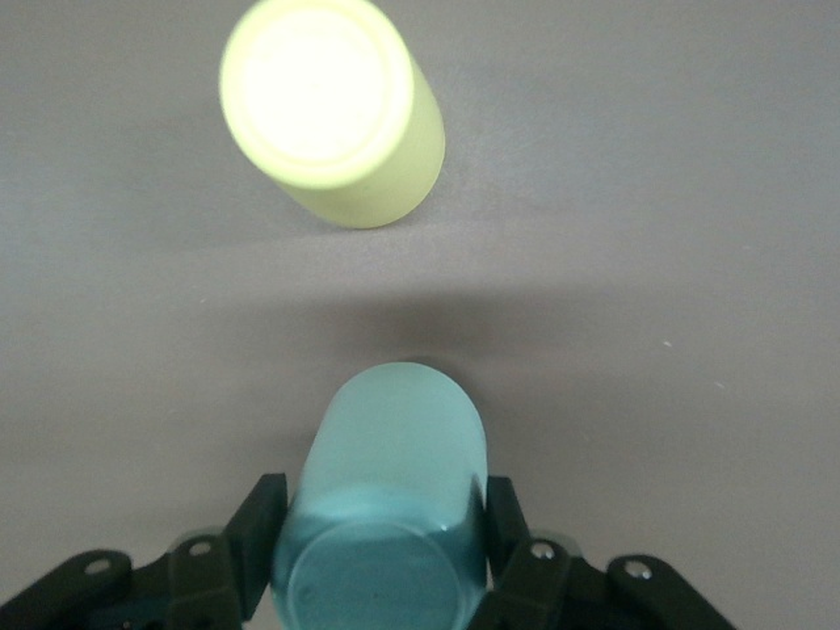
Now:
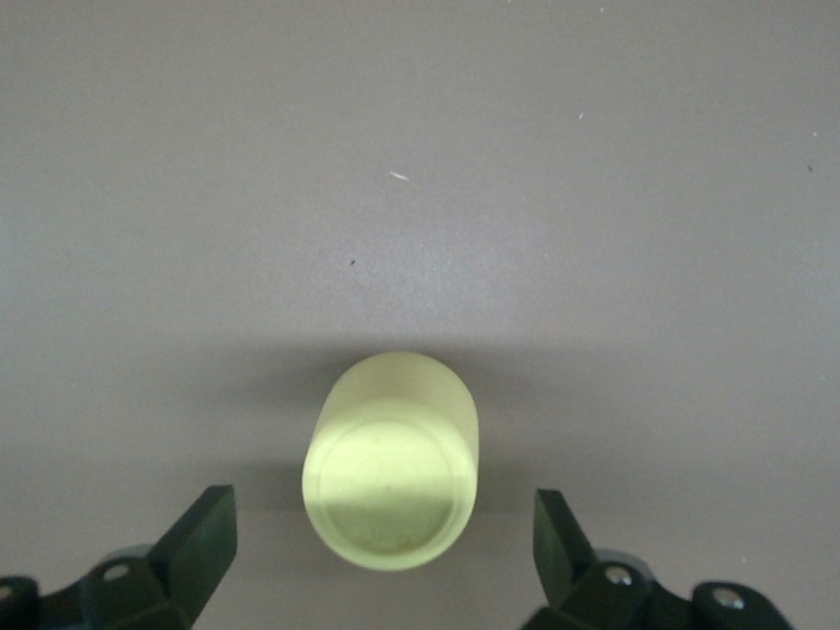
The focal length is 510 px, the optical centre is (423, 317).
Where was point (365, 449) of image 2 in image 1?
[278, 40]
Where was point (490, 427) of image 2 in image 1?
[454, 124]
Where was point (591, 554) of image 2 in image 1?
on the gripper
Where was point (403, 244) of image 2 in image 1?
out of view
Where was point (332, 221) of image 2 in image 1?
out of view
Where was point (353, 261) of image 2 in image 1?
out of view
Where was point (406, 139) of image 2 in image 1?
out of view
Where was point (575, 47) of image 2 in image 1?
out of view
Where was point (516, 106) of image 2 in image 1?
out of view
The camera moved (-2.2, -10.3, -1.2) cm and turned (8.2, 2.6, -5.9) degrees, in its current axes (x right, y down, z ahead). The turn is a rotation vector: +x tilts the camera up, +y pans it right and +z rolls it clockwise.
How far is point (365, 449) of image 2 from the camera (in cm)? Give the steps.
In image 1: (278, 40)
Lens distortion: small
Without the rotation = (278, 40) rotated by (-8.2, -2.6, 5.9) degrees = (287, 112)
Shift in y = 112 − 449 = -337 px
Pixels from centre = 112 − 317 = -205 px
Depth = (focal length × move down − pixels from centre × move ahead) ÷ shift = (510 × (-10.3) − (-205) × (-1.2)) ÷ (-337) = (-5253 − 246) ÷ (-337) = -5499 ÷ (-337) = 16.3 cm
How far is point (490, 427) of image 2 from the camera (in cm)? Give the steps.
In image 1: (454, 124)
Lens distortion: small
Without the rotation = (454, 124) rotated by (-8.2, -2.6, 5.9) degrees = (445, 207)
Shift in y = 207 − 427 = -220 px
Pixels from centre = 207 − 317 = -110 px
Depth = (focal length × move down − pixels from centre × move ahead) ÷ shift = (510 × (-10.3) − (-110) × (-1.2)) ÷ (-220) = (-5253 − 132) ÷ (-220) = -5385 ÷ (-220) = 24.5 cm
